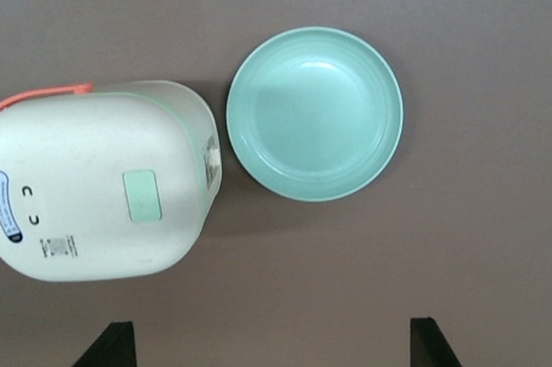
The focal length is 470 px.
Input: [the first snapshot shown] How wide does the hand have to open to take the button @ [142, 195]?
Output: I'd estimate 0.025 metres.
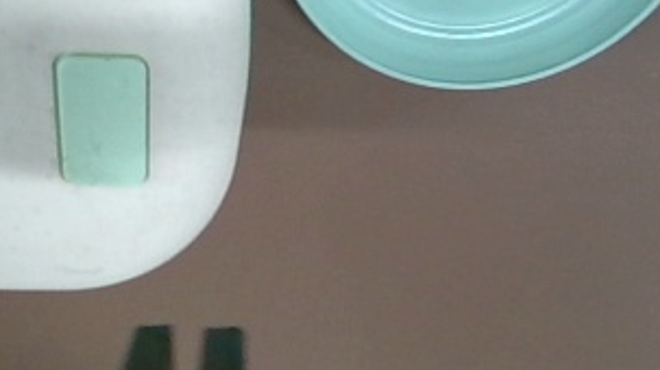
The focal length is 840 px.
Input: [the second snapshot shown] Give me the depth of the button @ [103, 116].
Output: Estimated at 0.237 metres.
